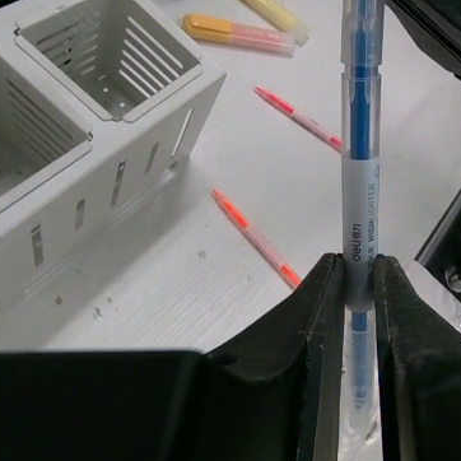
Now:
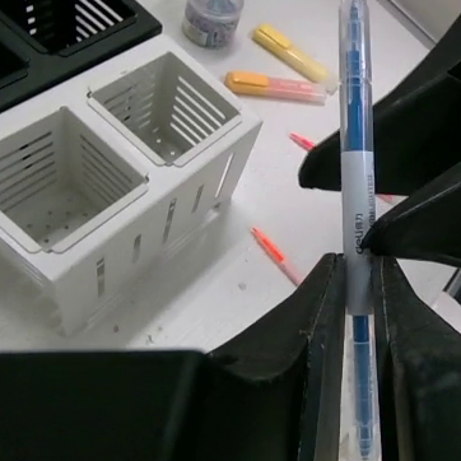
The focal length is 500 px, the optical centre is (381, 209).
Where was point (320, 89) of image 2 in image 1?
[288, 39]
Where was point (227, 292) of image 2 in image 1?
[185, 260]
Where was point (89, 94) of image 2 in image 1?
[17, 32]
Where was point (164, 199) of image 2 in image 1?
[112, 159]
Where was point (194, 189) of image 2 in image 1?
[147, 147]
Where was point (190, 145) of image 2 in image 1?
[143, 97]
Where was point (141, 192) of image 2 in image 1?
[84, 152]
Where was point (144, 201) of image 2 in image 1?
[88, 162]
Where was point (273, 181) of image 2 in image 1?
[235, 139]
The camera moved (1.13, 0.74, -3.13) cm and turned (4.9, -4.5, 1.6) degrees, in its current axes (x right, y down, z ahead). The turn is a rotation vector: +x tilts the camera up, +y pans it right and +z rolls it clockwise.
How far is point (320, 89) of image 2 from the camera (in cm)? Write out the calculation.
In image 1: (288, 39)
Lens distortion: small
Without the rotation = (288, 39) rotated by (-4.9, 4.5, -1.6) degrees = (326, 89)
Parallax in x = 326 - 320 = 6 px, too small to triangulate
Depth by eye ~ 60.6 cm
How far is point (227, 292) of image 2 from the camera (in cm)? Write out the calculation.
In image 1: (185, 260)
Lens distortion: small
Without the rotation = (185, 260) rotated by (-4.9, 4.5, -1.6) degrees = (229, 307)
Parallax in y = 307 - 292 = 15 px
Pixels from centre = 307 - 209 = 98 px
Depth = (focal length * move down - pixels from centre * move ahead) / parallax = (500 * 0.74 - 98 * (-3.13)) / 15 = (370 - (-306.74)) / 15 = 676.74 / 15 = 45.1 cm
